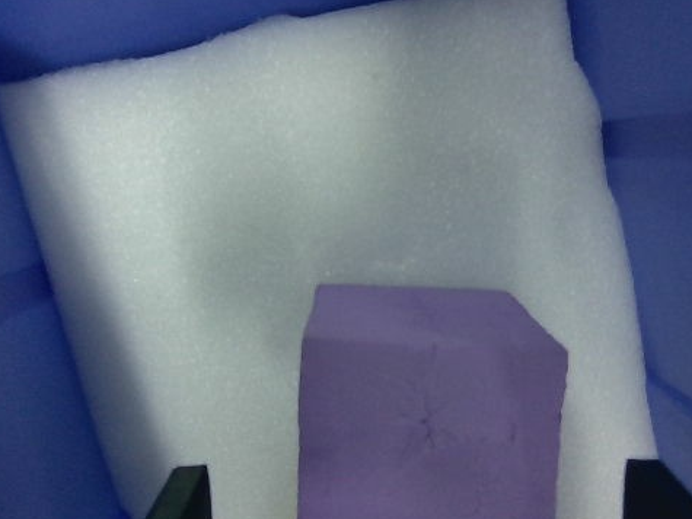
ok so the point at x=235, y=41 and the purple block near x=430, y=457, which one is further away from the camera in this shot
the point at x=235, y=41
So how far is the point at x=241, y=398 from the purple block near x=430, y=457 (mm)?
roughly 75 mm
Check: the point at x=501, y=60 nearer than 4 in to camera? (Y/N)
N
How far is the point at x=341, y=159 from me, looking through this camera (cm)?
roughly 19.6 cm
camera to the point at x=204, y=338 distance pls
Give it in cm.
roughly 20.5 cm
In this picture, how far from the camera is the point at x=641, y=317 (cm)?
roughly 20.2 cm
